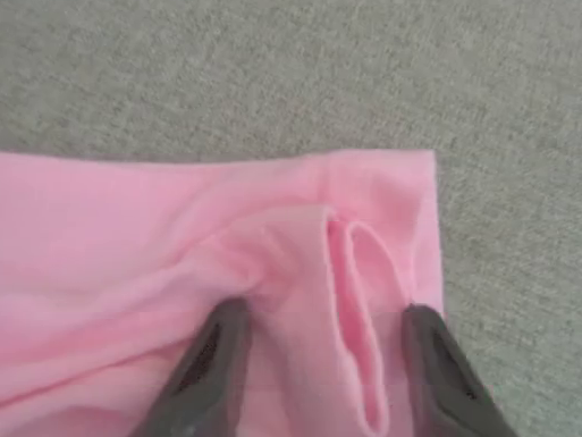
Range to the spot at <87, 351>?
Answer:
Approximately 4 in
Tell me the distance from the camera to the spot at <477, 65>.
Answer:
Approximately 5 in
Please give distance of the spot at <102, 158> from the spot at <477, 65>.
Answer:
Approximately 3 in
